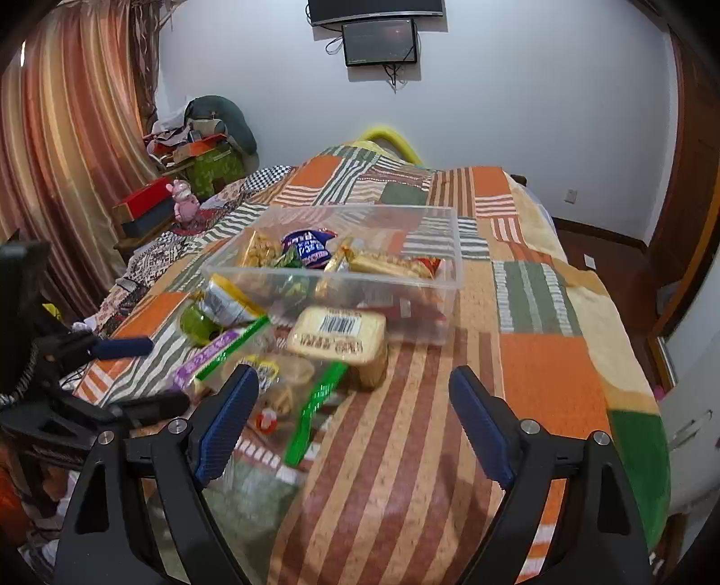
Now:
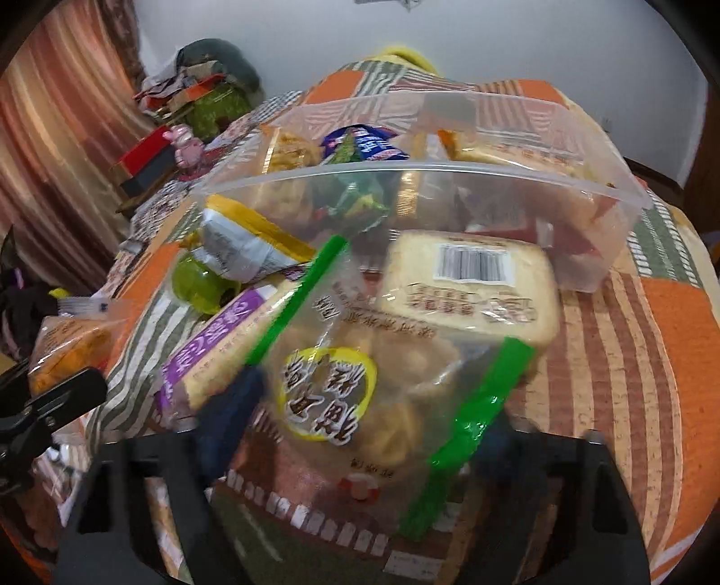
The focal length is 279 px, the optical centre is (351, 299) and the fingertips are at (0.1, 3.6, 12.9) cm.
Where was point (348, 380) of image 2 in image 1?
[263, 370]
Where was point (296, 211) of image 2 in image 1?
[261, 287]
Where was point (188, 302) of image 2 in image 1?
[187, 335]
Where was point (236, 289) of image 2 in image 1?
[219, 330]
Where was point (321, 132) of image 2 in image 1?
[287, 228]
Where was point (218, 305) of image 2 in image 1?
[208, 339]
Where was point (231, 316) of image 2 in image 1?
[219, 343]
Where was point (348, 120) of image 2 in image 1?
[309, 219]
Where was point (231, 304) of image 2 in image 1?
[219, 337]
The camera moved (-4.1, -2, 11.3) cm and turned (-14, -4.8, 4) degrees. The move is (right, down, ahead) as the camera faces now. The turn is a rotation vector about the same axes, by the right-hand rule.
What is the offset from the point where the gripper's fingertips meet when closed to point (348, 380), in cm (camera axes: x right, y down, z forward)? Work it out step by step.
Same point in image 1: (263, 370)
Lens distortion: small
Without the rotation = (263, 370) rotated by (14, 4.8, -4) degrees = (293, 304)
Parallax in y = 304 − 380 = -76 px
Pixels from centre = 304 − 299 = 5 px
Depth = (focal length × move down − pixels from centre × move ahead) / parallax = (279 × (-2) − 5 × 11.3) / (-76) = (-558 − 56.5) / (-76) = -614.5 / (-76) = 8.1 cm
Right of the camera = (x − centre x) × depth / focal length = (348 − 351) × 8.1 / 279 = -0.1 cm
Down from the camera = (y − centre y) × depth / focal length = (380 − 299) × 8.1 / 279 = 2.4 cm
Offset = (right, down, depth) − fingertips = (-0.1, 2.4, 8.1) − (0.1, 3.6, 12.9) = (-0.2, -1.2, -4.8) cm
Would closing now pinch that exact spot? no
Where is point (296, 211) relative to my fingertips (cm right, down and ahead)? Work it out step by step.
Same point in image 1: (261, 287)
Lens distortion: too large to triangulate
Depth ≈ 13.7 cm
Right of the camera ≈ -2.8 cm
Down from the camera ≈ -4.5 cm
Offset = (right, down, depth) − fingertips = (-2.8, -4.5, 13.7) − (0.1, 3.6, 12.9) = (-2.9, -8.1, 0.8) cm
Would closing now pinch that exact spot? no
